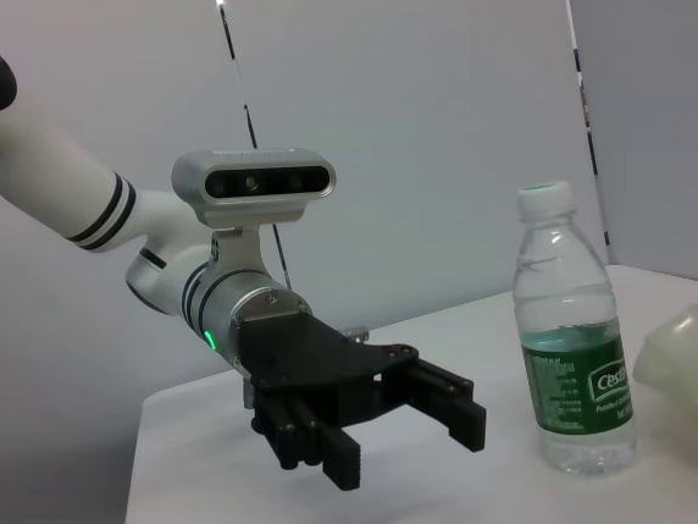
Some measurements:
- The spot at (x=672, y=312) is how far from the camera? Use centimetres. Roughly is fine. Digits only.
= 72
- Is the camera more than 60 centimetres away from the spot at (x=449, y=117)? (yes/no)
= Yes.
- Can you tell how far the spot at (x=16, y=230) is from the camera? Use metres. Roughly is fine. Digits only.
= 0.79
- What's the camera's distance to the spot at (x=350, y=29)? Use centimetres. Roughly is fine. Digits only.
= 84
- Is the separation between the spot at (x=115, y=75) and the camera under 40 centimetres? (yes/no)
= No.
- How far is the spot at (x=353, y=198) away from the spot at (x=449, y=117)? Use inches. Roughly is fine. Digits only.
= 6
